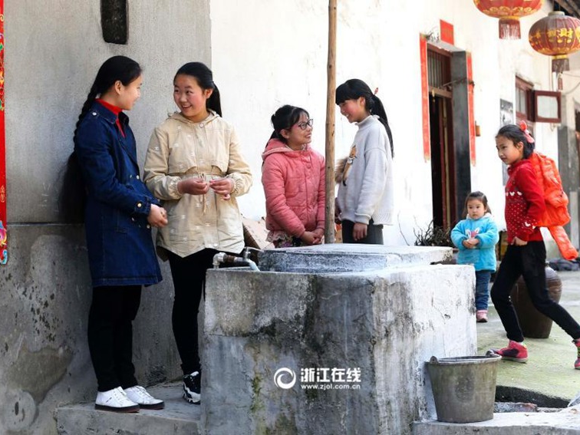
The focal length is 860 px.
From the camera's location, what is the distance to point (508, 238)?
5.46 metres

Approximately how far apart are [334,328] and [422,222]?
5895 millimetres

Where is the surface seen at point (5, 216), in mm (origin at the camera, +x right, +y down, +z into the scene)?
(-1268, -3, 3810)

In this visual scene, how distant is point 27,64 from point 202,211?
1.05 meters

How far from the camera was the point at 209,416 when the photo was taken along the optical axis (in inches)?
143

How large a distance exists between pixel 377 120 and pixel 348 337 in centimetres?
201

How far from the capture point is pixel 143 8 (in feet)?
14.9

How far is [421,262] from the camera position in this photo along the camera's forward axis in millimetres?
3824

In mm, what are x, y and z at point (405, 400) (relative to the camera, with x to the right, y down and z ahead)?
(458, 728, 3396)

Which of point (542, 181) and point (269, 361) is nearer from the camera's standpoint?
point (269, 361)

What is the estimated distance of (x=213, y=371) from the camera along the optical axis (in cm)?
361

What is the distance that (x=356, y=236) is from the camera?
4919mm

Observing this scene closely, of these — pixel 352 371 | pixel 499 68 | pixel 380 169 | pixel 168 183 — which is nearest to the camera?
pixel 352 371

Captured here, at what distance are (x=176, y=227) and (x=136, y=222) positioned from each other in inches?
8.7

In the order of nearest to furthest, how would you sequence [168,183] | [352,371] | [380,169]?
[352,371], [168,183], [380,169]

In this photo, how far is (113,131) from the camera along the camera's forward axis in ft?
12.9

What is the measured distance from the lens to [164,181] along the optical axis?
4.04 meters

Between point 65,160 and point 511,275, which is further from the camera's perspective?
point 511,275

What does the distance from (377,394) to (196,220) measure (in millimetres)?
1311

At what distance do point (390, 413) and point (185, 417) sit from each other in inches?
38.3

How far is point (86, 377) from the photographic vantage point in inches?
166

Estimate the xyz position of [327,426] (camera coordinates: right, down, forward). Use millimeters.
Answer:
(147, 827, 3378)

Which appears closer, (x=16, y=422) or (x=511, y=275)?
(x=16, y=422)
